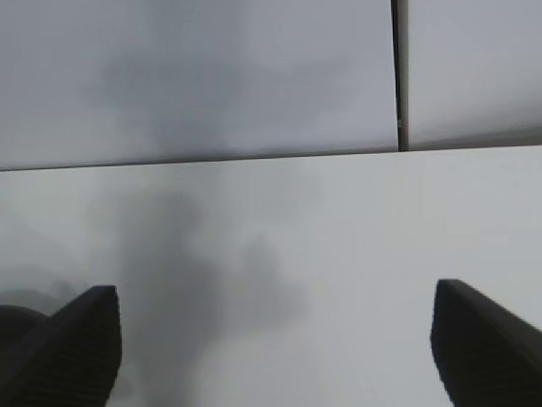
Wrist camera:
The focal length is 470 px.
does the spot at pixel column 124, row 58 sit further than 0.6 meters away from the lens
Reply YES or NO.
NO
Check whether the distance from the camera to the spot at pixel column 317, row 379 is below 0.8 meters. Reply YES or NO.
YES
Which is closer to where the photo was taken from, the spot at pixel column 181, row 137 or the spot at pixel column 388, row 363?
The spot at pixel column 388, row 363
How far is it from the spot at pixel column 181, row 137 over to the spot at pixel column 189, row 361? Answer in metres.
0.22 meters
Range to the spot at pixel column 53, row 8? Answer in metres.
0.36 meters
Which one is closer up, the spot at pixel column 189, row 361 or the spot at pixel column 468, row 364?
The spot at pixel column 468, row 364
Distance between the spot at pixel column 317, row 379 and the spot at pixel column 124, row 58 please
Answer in metres.
0.30 meters
